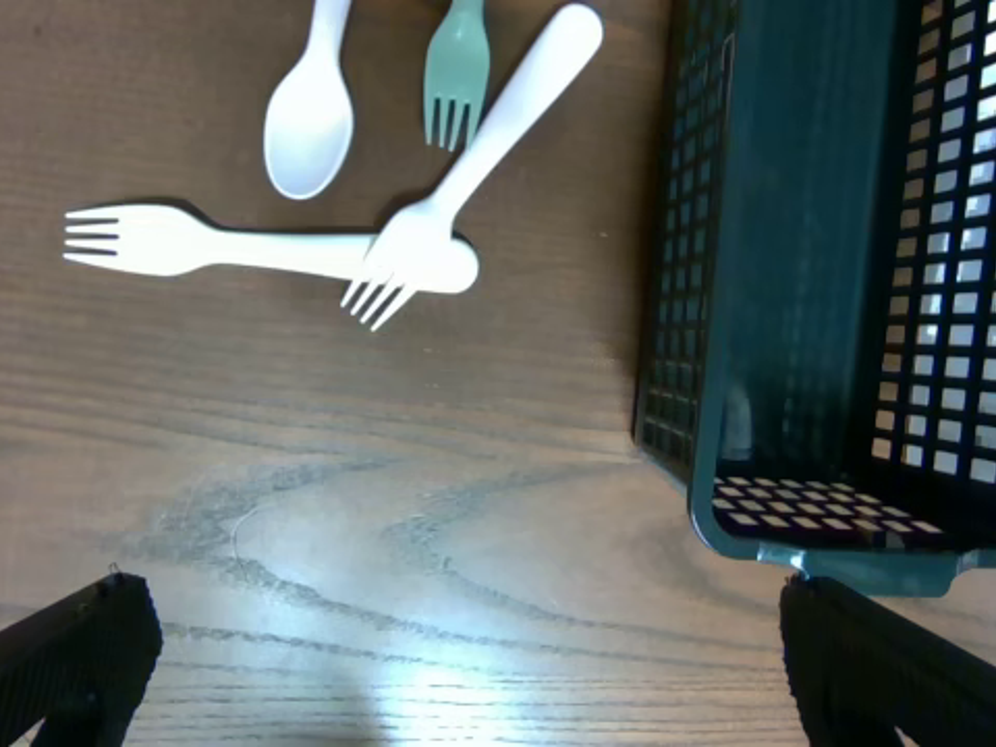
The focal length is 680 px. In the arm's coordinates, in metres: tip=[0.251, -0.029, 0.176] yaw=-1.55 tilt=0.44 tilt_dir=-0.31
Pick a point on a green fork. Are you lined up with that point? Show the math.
Green fork: pixel (459, 44)
Where the gripper would land: (388, 437)
Offset right in the picture ≈ 0.027 m
Offset up in the picture ≈ 0.158 m
Picture right, in the arm's axes = (cos(yaw), sin(yaw)) = (cos(-1.55), sin(-1.55)) = (0.021, -1.000)
Picture up, in the arm's axes = (-sin(yaw), cos(yaw)) = (1.000, 0.021)
Move = offset right * picture right + offset up * picture up = 0.027 * (0.021, -1.000) + 0.158 * (1.000, 0.021) = (0.159, -0.024) m
New position = tip + move = (0.251, -0.029) + (0.159, -0.024) = (0.410, -0.053) m
Length of the move = sqrt(0.159^2 + (-0.024)^2) = 0.161 m
Lined up (within 0.02 m)? 0.161 >= 0.02, so no
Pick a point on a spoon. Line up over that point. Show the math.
Spoon: pixel (312, 115)
Where the gripper would land: (388, 437)
Offset right in the picture ≈ -0.030 m
Offset up in the picture ≈ 0.127 m
Picture right, in the arm's axes = (cos(yaw), sin(yaw)) = (cos(-1.55), sin(-1.55)) = (0.021, -1.000)
Picture up, in the arm's axes = (-sin(yaw), cos(yaw)) = (1.000, 0.021)
Move = offset right * picture right + offset up * picture up = -0.030 * (0.021, -1.000) + 0.127 * (1.000, 0.021) = (0.126, 0.033) m
New position = tip + move = (0.251, -0.029) + (0.126, 0.033) = (0.377, 0.004) m
Length of the move = sqrt(0.126^2 + 0.033^2) = 0.130 m
Already lined up (within 0.02 m)? 0.130 >= 0.02, so no
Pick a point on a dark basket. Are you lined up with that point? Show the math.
Dark basket: pixel (878, 137)
Where the gripper would land: (388, 437)
Offset right in the picture ≈ 0.217 m
Offset up in the picture ≈ 0.134 m
Picture right, in the arm's axes = (cos(yaw), sin(yaw)) = (cos(-1.55), sin(-1.55)) = (0.021, -1.000)
Picture up, in the arm's axes = (-sin(yaw), cos(yaw)) = (1.000, 0.021)
Move = offset right * picture right + offset up * picture up = 0.217 * (0.021, -1.000) + 0.134 * (1.000, 0.021) = (0.139, -0.214) m
New position = tip + move = (0.251, -0.029) + (0.139, -0.214) = (0.390, -0.243) m
Length of the move = sqrt(0.139^2 + (-0.214)^2) = 0.255 m
Lined up (within 0.02 m)? 0.255 >= 0.02, so no
